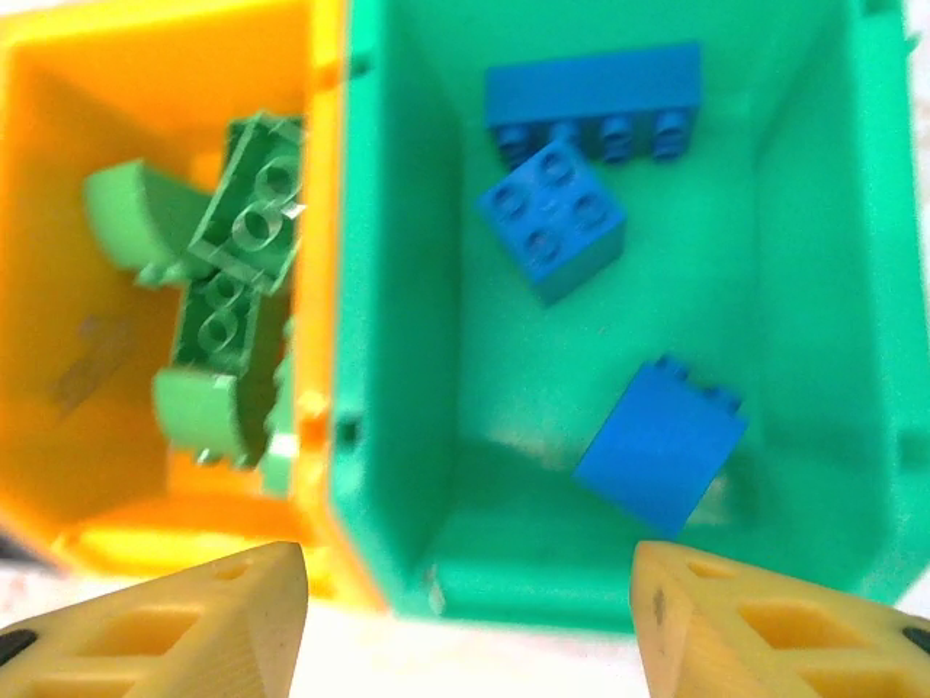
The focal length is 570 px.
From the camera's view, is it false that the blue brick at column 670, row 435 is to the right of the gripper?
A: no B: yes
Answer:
A
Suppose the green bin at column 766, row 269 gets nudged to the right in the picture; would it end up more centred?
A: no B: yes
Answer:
A
